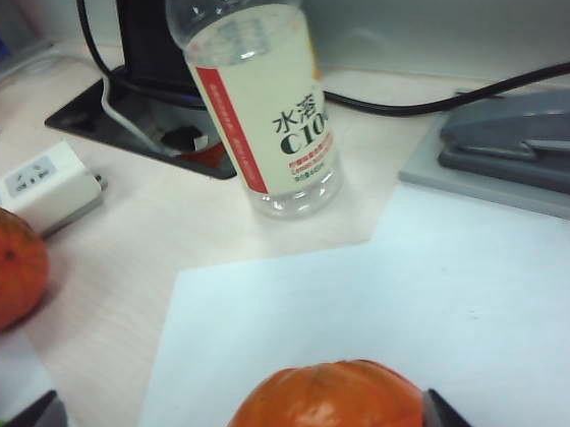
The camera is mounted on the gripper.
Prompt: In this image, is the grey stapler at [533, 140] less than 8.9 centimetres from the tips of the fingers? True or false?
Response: false

